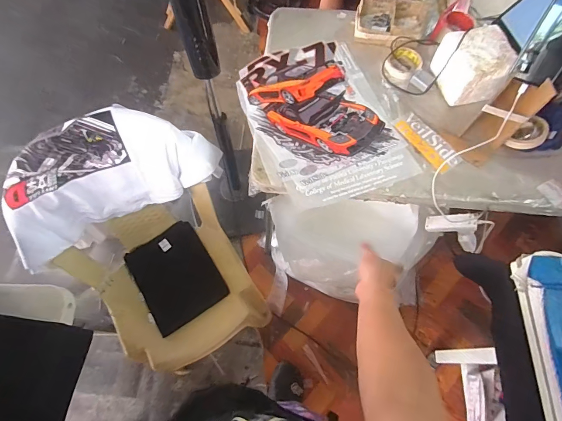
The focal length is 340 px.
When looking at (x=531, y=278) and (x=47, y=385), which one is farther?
(x=47, y=385)

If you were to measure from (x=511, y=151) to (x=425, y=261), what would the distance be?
36.94 inches

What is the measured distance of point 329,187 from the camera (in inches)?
30.59

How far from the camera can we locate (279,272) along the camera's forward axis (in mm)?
1470

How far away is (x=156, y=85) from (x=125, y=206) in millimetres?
1351

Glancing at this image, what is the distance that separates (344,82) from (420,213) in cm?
41.0

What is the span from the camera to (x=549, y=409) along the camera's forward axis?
478mm

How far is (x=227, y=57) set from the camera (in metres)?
2.152

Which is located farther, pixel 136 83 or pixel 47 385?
pixel 136 83

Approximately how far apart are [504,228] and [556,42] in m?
1.256

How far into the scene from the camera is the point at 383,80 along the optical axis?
0.920 meters

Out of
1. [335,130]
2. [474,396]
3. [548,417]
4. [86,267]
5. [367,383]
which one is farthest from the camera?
[474,396]

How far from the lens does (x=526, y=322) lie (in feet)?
1.740

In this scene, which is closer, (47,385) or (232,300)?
(47,385)

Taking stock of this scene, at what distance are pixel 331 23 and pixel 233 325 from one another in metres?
0.929

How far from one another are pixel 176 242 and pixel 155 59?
1497mm

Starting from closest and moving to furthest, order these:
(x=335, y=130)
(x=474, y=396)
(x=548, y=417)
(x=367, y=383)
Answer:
(x=367, y=383) → (x=548, y=417) → (x=335, y=130) → (x=474, y=396)

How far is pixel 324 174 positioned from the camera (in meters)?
0.788

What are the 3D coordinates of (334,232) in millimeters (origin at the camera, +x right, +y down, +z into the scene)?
(147, 60, 942)

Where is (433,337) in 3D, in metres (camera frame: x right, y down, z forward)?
(0.621, 0.522, 1.394)

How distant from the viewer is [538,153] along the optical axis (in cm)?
82.0

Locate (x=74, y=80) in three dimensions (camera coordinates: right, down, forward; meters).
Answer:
(-1.256, -0.790, 2.073)

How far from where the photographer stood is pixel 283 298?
1.438 m
